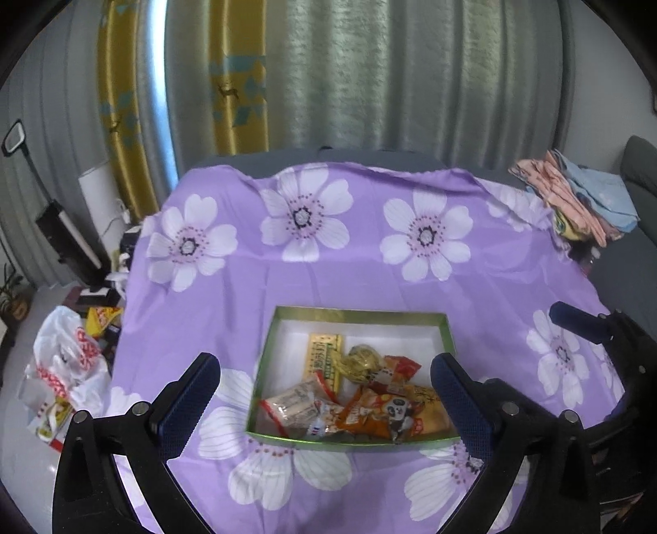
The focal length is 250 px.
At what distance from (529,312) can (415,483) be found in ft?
1.444

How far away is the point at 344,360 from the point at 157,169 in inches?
38.25

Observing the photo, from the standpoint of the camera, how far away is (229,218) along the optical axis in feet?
1.802

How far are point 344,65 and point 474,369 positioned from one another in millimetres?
980

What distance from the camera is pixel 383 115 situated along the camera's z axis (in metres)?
0.764

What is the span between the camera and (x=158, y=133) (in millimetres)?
675

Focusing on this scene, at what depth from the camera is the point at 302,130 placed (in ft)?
2.617

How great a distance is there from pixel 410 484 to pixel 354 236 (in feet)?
1.649

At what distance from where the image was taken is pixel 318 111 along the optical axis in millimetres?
770

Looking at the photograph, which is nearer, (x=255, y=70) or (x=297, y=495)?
(x=297, y=495)

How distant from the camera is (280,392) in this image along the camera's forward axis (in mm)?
342

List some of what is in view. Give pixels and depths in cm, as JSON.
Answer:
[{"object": "snack box", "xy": [356, 314], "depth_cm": 38.0}]

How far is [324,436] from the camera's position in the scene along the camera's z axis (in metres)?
0.259

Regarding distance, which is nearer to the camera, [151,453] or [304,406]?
[151,453]

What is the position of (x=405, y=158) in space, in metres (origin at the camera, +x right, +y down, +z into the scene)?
(0.215, -0.328, 0.603)

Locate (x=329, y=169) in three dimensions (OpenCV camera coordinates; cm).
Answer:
(0.8, -24.8, 52.4)

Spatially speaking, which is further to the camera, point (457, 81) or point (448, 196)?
point (457, 81)

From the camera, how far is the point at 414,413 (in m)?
0.261
